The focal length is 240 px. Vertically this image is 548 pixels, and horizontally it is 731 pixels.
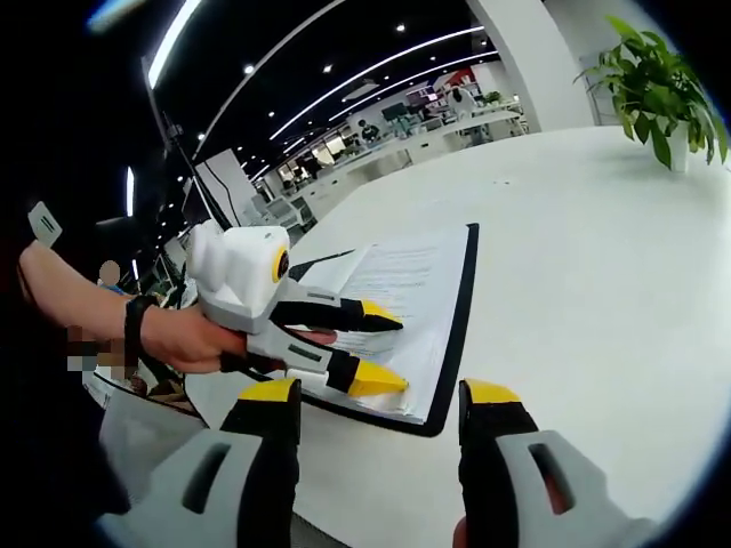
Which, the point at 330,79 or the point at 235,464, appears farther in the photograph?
the point at 330,79

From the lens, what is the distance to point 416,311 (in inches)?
10.33

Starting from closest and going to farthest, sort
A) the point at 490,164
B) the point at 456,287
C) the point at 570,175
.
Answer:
the point at 456,287, the point at 570,175, the point at 490,164

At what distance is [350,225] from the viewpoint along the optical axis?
68.6 centimetres

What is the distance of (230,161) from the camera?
3.87m

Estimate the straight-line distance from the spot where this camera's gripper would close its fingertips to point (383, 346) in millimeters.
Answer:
116

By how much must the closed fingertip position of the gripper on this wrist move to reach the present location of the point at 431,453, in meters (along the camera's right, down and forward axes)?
(0.037, 0.067, 0.015)

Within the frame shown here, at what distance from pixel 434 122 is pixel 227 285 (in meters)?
4.20

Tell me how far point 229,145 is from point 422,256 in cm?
553.7

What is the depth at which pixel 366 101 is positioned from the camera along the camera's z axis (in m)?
4.89

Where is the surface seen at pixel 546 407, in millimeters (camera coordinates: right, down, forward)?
(123, 91, 122)

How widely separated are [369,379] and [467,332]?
0.10 meters

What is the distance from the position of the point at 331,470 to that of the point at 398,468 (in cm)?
6.1

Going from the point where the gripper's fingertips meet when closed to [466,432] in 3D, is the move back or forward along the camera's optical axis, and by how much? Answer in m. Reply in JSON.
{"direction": "back", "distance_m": 0.052}

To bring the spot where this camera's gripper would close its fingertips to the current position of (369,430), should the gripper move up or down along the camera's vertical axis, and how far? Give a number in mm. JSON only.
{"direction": "down", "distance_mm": 69}

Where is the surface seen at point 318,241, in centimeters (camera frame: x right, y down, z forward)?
(-17.5, -11.7, 72.2)

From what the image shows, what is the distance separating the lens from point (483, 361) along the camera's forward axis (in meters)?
0.18

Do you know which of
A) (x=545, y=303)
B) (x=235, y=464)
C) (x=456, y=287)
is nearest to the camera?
(x=235, y=464)

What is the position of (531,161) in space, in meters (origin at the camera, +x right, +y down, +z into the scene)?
(0.409, -0.308, 0.477)

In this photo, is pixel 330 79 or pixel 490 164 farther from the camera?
pixel 330 79

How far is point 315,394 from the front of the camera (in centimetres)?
22.8

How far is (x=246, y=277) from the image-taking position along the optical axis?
0.15 m

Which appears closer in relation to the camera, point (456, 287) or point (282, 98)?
point (456, 287)

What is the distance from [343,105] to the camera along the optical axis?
4.83 metres

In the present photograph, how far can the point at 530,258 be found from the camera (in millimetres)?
244

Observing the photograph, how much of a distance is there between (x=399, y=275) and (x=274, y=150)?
595.6 cm

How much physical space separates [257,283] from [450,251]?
261mm
